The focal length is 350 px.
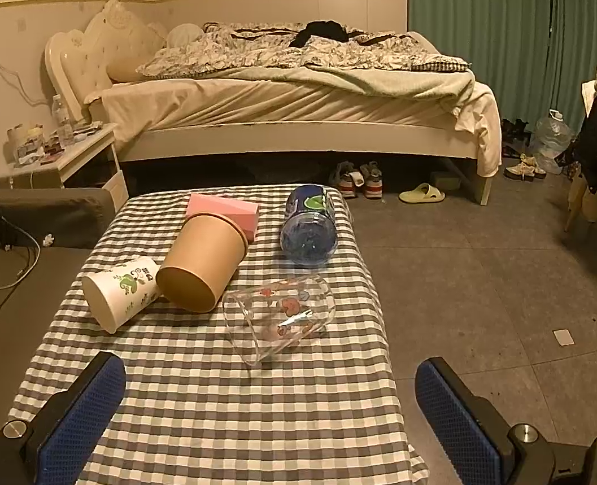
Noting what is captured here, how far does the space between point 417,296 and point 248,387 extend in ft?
3.04

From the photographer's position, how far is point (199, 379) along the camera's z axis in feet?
1.00

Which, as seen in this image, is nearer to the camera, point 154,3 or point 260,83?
point 260,83

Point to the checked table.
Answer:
(227, 431)

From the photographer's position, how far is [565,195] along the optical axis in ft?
5.94

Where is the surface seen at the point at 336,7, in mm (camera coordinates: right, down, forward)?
(340, -1900, 2337)

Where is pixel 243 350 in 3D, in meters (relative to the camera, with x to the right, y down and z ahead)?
(-0.054, 0.109, 0.336)

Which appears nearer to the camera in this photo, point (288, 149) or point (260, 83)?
point (260, 83)

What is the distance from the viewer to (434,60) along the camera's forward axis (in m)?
1.32

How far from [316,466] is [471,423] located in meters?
0.21

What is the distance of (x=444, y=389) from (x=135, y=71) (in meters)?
1.85

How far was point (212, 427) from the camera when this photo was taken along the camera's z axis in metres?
0.26

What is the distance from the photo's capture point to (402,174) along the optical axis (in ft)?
5.86

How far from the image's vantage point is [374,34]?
1.91m

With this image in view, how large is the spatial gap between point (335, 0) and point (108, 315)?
2.88 meters

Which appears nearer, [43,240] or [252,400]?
[252,400]

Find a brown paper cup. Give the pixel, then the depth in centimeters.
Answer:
(204,261), 35.1 centimeters

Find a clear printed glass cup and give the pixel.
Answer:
(281, 314)

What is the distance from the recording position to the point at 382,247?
133.7 centimetres

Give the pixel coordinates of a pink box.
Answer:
(225, 210)

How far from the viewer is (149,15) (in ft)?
7.17
